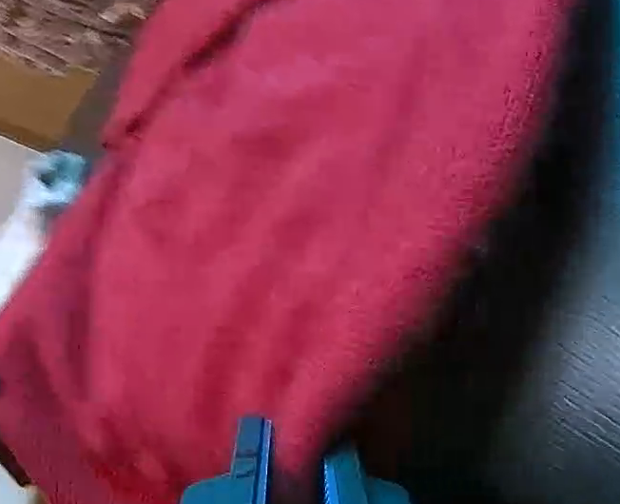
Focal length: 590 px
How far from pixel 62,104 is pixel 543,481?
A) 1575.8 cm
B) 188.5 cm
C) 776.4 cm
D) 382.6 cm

B)

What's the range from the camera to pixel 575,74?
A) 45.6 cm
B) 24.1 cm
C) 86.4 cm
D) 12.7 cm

D)

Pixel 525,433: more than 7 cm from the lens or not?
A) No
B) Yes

B)

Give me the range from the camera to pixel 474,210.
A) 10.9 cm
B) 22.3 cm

A)

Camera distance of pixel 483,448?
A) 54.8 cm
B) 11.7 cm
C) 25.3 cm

B)

